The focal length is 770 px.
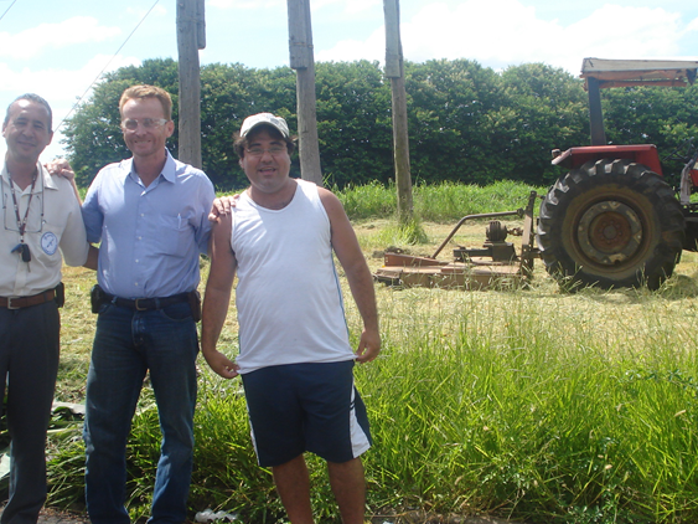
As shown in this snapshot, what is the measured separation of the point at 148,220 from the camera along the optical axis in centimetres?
346

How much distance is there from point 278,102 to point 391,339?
3181cm

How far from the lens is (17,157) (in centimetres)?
354

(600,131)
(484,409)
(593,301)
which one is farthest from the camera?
(600,131)

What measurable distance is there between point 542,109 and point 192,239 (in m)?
37.0

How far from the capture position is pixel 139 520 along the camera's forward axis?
3.86 m

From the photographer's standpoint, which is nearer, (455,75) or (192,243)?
(192,243)

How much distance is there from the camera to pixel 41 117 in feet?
11.7

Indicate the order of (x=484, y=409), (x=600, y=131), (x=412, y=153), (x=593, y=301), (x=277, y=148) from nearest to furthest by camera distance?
(x=277, y=148)
(x=484, y=409)
(x=593, y=301)
(x=600, y=131)
(x=412, y=153)

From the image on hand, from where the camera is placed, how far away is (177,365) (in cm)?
345

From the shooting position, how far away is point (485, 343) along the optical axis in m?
4.43

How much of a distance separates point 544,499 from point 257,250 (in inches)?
66.9

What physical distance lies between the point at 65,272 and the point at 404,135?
6.97 metres

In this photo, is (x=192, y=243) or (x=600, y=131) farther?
(x=600, y=131)

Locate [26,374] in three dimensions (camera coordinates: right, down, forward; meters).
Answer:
(-1.42, 0.50, 3.49)

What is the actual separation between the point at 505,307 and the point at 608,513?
174 cm

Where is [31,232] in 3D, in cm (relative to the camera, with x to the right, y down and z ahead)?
(-140, -13, 351)

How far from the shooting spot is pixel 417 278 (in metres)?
8.74

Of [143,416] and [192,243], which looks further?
[143,416]

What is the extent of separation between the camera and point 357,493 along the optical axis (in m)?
3.15

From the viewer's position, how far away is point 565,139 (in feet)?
127

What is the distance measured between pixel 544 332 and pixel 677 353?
2.45 ft

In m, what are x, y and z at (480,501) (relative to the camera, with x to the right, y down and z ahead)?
(0.61, 1.11, 3.50)
